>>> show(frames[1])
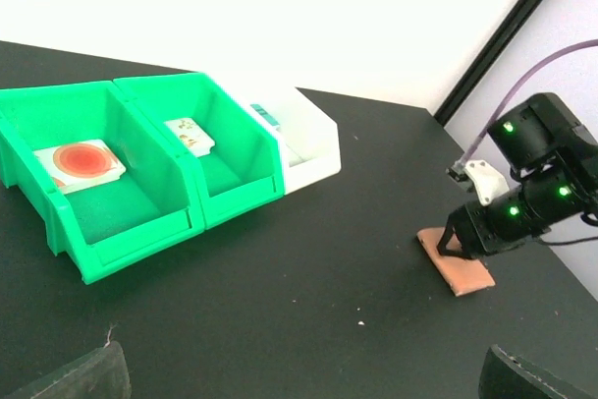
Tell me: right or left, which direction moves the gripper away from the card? right
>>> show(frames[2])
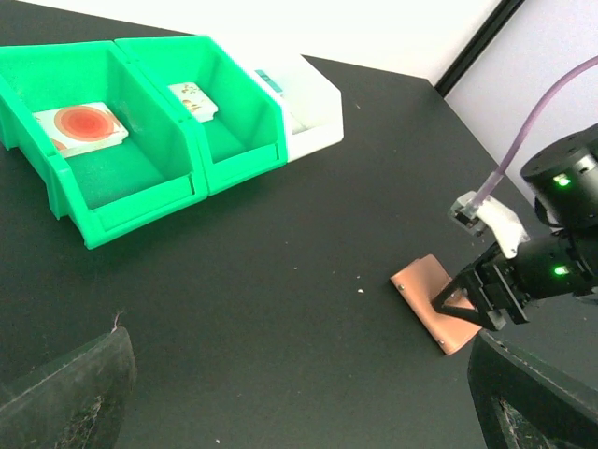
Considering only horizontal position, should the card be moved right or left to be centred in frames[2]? right
